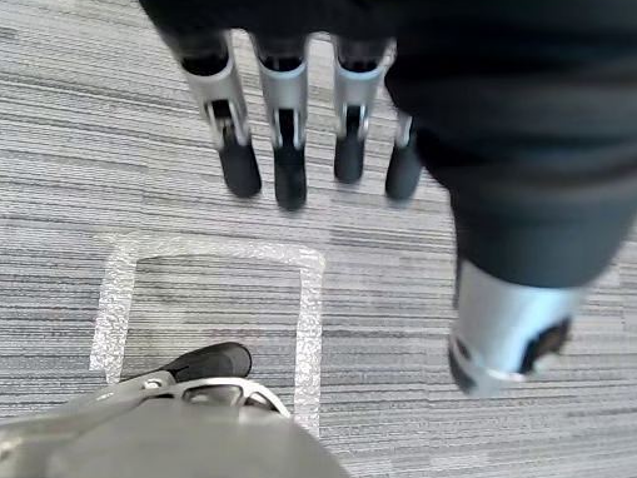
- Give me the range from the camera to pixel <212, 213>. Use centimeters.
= 56.5
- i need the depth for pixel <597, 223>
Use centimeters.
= 5.7
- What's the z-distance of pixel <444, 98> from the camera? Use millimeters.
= 52
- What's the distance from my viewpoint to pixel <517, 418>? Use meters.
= 0.649
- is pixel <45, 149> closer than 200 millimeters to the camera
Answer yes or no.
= no
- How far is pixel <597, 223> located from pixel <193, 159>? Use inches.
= 22.6
